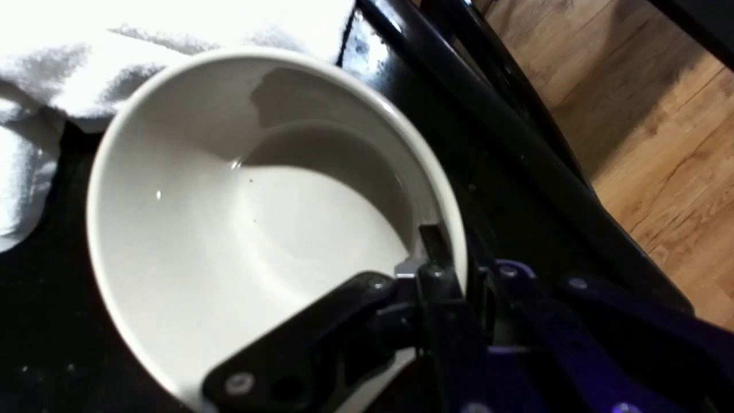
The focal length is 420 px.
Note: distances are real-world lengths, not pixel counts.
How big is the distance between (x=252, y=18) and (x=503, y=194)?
0.183 m

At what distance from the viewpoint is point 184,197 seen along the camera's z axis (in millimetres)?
208

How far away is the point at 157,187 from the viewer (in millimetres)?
193

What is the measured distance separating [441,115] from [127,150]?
0.594ft

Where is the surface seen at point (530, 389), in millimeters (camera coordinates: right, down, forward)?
(32, 37, 85)

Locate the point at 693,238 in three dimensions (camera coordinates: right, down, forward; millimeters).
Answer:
(874, 83, 1139)

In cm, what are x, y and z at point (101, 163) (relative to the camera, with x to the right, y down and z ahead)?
(-10.4, -1.7, 16.3)

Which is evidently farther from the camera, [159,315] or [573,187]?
[573,187]

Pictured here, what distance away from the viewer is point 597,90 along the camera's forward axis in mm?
1106

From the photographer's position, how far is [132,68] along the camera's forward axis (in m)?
0.205

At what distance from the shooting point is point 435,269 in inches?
5.06

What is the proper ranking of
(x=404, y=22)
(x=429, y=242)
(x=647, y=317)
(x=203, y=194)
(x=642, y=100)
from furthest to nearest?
1. (x=642, y=100)
2. (x=404, y=22)
3. (x=203, y=194)
4. (x=429, y=242)
5. (x=647, y=317)

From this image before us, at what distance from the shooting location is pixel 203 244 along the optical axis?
220mm

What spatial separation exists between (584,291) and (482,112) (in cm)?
17.2

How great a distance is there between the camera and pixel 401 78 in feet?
0.894

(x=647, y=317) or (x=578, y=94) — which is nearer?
(x=647, y=317)

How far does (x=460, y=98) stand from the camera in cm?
26.6

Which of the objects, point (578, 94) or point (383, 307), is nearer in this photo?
point (383, 307)

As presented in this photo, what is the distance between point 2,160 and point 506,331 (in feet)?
0.927

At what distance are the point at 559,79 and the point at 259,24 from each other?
3.518ft

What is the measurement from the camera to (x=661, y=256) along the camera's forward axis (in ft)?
3.749

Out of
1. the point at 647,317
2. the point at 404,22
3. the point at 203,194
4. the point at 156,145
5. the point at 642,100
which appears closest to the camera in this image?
the point at 647,317

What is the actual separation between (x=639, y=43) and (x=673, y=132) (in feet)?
0.817
